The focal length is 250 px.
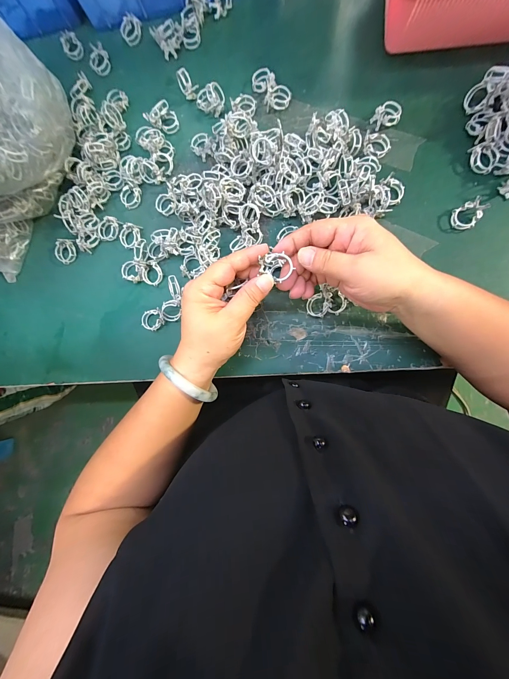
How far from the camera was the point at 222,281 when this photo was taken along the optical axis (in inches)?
8.51

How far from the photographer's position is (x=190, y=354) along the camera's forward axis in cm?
22.1

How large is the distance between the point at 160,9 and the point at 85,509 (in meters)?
0.63

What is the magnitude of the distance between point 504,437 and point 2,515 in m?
1.64

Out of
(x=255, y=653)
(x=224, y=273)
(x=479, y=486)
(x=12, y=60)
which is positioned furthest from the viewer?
(x=12, y=60)

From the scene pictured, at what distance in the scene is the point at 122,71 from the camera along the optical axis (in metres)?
0.36

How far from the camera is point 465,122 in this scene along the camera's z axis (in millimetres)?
293

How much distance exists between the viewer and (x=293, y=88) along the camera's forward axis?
0.32 metres

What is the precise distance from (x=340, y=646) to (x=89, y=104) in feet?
1.94

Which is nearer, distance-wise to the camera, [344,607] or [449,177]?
[344,607]

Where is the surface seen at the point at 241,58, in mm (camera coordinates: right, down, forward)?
(-17, -375, 335)

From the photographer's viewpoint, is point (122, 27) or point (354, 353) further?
point (122, 27)

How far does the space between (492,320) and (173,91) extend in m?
0.47

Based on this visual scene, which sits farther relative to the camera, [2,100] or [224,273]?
[2,100]

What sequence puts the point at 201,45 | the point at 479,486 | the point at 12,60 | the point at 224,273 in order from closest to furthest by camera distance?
the point at 479,486
the point at 224,273
the point at 12,60
the point at 201,45

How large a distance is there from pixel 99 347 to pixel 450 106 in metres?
0.52

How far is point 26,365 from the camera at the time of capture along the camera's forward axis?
1.104 feet

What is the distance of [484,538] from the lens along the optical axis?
13.1 centimetres

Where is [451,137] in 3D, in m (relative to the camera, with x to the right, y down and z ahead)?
(0.233, -0.238, 0.297)

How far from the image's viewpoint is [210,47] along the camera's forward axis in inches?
13.43

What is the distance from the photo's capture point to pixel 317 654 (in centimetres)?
11.4

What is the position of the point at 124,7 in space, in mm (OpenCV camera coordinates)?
(-177, -452, 342)

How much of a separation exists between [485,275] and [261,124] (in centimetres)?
33.0
